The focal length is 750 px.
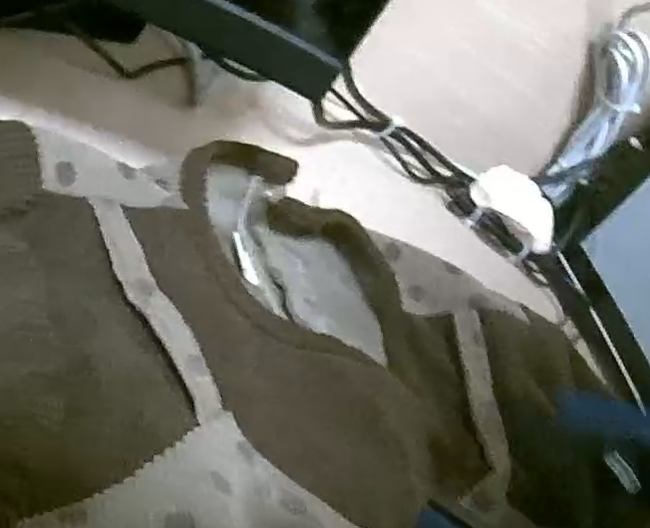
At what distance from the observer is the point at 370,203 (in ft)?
1.520

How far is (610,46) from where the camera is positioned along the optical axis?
541 mm

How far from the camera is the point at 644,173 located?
55.3 centimetres

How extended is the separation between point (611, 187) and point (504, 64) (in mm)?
133

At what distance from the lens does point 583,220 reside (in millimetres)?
584

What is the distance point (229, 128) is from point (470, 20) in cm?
21.1

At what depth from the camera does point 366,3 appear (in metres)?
0.247

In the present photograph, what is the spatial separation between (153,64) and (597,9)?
348 mm

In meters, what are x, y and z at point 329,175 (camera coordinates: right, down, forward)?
(0.003, -0.054, 0.451)

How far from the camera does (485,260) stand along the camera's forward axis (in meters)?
0.526

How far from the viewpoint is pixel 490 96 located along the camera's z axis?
561 mm

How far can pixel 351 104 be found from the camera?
0.496m

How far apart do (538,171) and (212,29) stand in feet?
1.481

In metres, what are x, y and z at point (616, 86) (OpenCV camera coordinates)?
(0.237, -0.143, 0.552)

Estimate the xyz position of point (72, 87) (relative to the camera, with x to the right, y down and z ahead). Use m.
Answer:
(-0.119, -0.088, 0.338)

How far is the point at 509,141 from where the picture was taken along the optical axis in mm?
599
